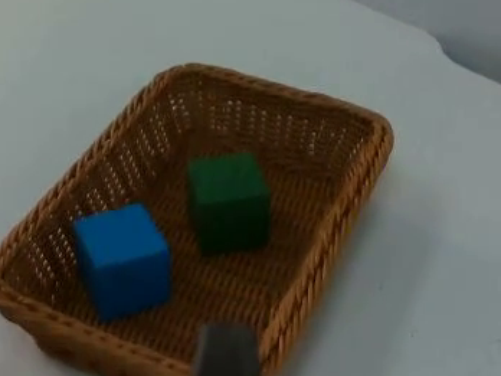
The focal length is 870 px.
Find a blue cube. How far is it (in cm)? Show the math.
Location: (124, 262)
Opposite edges: (109, 211), (139, 311)
Size in the image = sqrt((139 - 109)^2 + (311 - 211)^2) = 104 px
Actual size: about 6.9 cm
Distance from the camera = focal length * actual size / size in the image = 870 * 6.9 / 104 = 57.7 cm
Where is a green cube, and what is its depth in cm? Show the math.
Location: (228, 189)
Opposite edges: (223, 156), (234, 251)
Size in the image = sqrt((234 - 223)^2 + (251 - 156)^2) = 96 px
Actual size: about 6.8 cm
Distance from the camera = focal length * actual size / size in the image = 870 * 6.8 / 96 = 61.6 cm
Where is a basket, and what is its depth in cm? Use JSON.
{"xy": [323, 147], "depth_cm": 69.5}
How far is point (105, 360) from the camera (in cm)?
53.2
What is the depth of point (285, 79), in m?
0.826
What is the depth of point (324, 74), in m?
0.833
